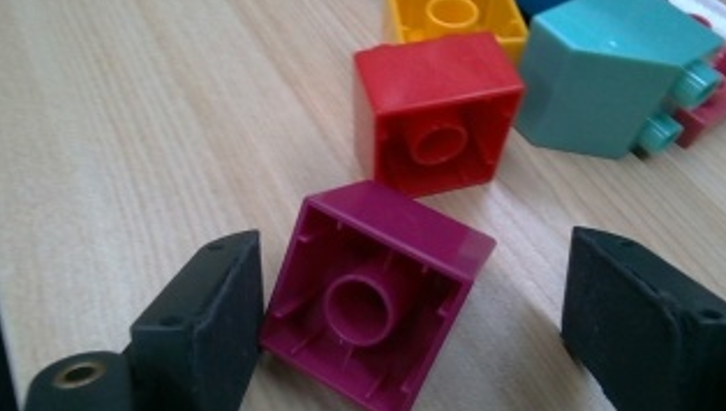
[request] the depth at the teal brick @ (606, 68)?
[reply] 10.9 cm.
[request] From the camera's point of view, which is nearer: the table @ (119, 100) or the red brick @ (435, 111)?
[reply] The red brick.
[request] Estimate the true distance between the surface at (415, 139) and the table @ (119, 100).
[reply] 8.7 cm.
[request] Is it the surface at (415, 139) or the yellow brick @ (456, 5) that's farther from the camera?
[reply] The yellow brick @ (456, 5).
[request] For the surface at (357, 268) and the surface at (449, 345), which is farther from the camera?
[reply] The surface at (449, 345).
[request] distance camera the surface at (597, 395)
[reply] 9.8 cm.
